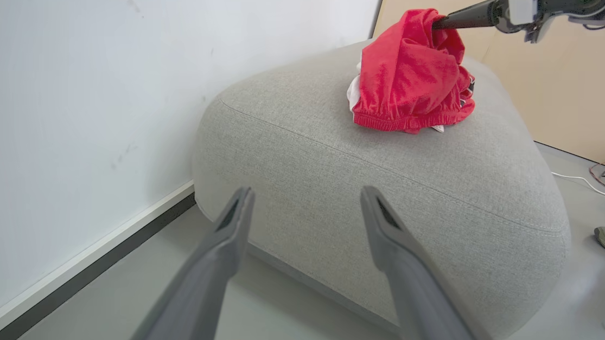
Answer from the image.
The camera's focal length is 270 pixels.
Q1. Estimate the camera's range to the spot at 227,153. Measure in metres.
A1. ~0.403 metres

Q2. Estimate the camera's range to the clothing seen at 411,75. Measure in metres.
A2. ~0.327 metres

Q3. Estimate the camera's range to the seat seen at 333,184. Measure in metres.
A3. ~0.346 metres

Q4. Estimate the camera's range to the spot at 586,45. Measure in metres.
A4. ~1.077 metres

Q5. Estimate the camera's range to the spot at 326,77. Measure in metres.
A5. ~0.467 metres

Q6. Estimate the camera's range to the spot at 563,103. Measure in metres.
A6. ~1.212 metres

